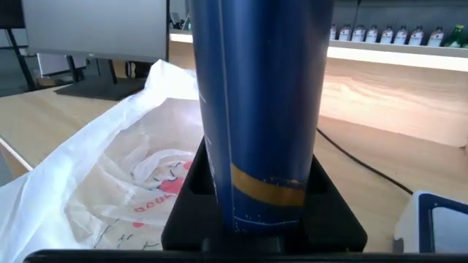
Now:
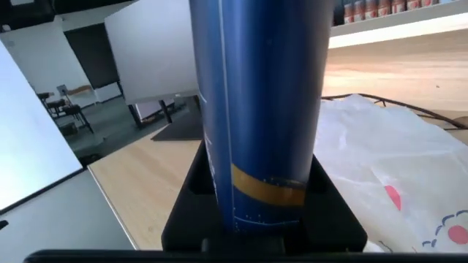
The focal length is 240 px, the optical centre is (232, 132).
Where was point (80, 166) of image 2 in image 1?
out of view
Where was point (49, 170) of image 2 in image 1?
out of view
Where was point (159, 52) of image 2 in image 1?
[81, 9]
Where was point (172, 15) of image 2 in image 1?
out of view
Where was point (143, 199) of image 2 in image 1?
[42, 137]
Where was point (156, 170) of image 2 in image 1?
[58, 117]
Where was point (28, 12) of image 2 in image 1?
out of view
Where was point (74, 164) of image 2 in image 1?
out of view
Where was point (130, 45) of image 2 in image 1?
out of view
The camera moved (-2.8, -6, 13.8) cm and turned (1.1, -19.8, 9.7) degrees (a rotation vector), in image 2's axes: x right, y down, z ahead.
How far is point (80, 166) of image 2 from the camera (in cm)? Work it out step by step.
Match in image 1: out of view, so can't triangulate
Depth ≈ 255.4 cm
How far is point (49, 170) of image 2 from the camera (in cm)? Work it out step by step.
Match in image 1: out of view, so can't triangulate
Depth ≈ 238.0 cm
